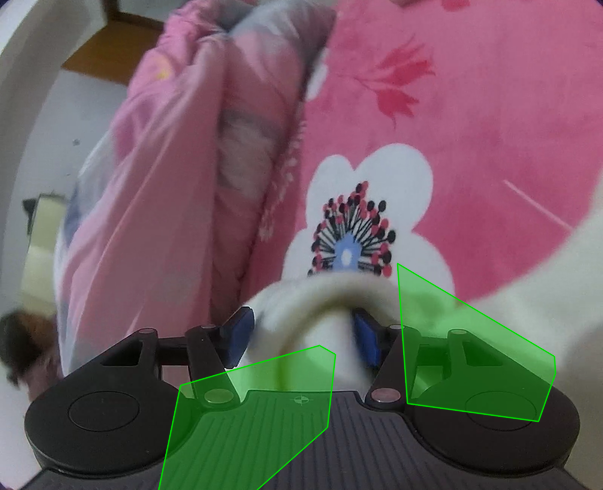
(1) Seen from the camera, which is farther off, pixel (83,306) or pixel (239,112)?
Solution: pixel (239,112)
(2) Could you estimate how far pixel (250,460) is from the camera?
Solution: 4.2 cm
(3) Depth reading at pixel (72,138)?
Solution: 159.0 cm
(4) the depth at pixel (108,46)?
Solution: 136.2 cm
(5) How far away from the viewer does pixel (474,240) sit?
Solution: 15.4 cm
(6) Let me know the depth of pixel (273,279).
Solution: 37.1 cm
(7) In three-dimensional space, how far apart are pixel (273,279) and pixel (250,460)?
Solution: 33.1 cm
